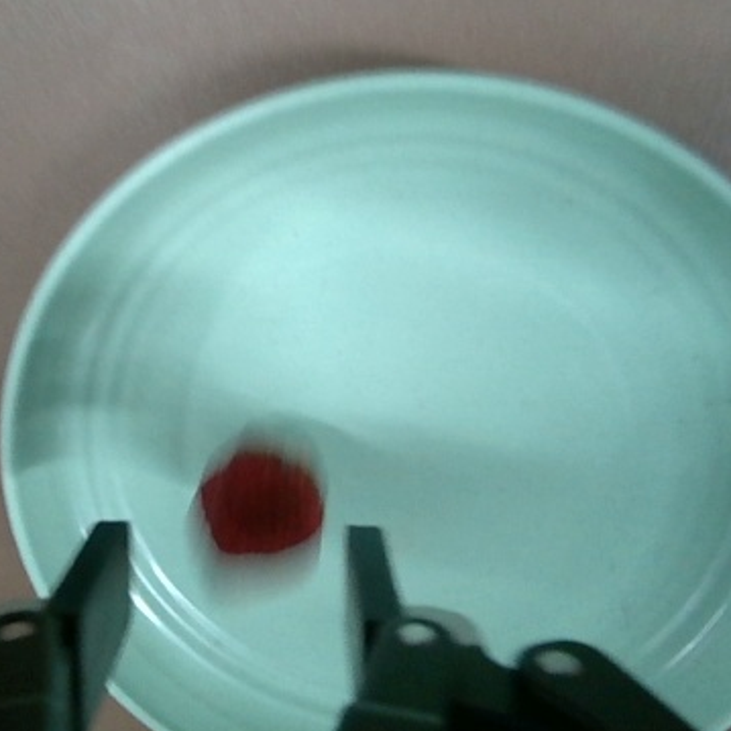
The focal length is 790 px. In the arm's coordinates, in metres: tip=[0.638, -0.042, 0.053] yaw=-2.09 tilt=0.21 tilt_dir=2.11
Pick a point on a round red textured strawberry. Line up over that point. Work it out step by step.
Round red textured strawberry: pixel (263, 503)
Going straight down, the gripper lands at: (262, 491)
Gap right in the image: about 0.000 m
Gap up in the image: about -0.004 m
Image right, in the arm's axes = (cos(yaw), sin(yaw)) = (cos(-2.09), sin(-2.09)) = (-0.496, -0.868)
Image up, in the arm's axes = (-sin(yaw), cos(yaw)) = (0.868, -0.496)
Move = gap right * image right + gap up * image up = 0.000 * (-0.496, -0.868) + (-0.004) * (0.868, -0.496) = (-0.003, 0.002) m
Target = tip + move = (0.638, -0.042) + (-0.003, 0.002) = (0.635, -0.040) m
Distance to move = sqrt((-0.003)^2 + 0.002^2) = 0.004 m
Lined up to begin with (within 0.02 m)? 0.004 < 0.02, so yes
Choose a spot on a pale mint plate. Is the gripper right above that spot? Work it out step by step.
Pale mint plate: pixel (556, 365)
Going straight down, the gripper lands at: (262, 491)
Gap right in the image: about 0.072 m
Gap up in the image: about 0.034 m
Image right, in the arm's axes = (cos(yaw), sin(yaw)) = (cos(-2.09), sin(-2.09)) = (-0.496, -0.868)
Image up, in the arm's axes = (-sin(yaw), cos(yaw)) = (0.868, -0.496)
Move = gap right * image right + gap up * image up = 0.072 * (-0.496, -0.868) + 0.034 * (0.868, -0.496) = (-0.006, -0.079) m
Target = tip + move = (0.638, -0.042) + (-0.006, -0.079) = (0.632, -0.121) m
Distance to move = sqrt((-0.006)^2 + (-0.079)^2) = 0.079 m
Lined up (within 0.02 m)? 0.079 >= 0.02, so no
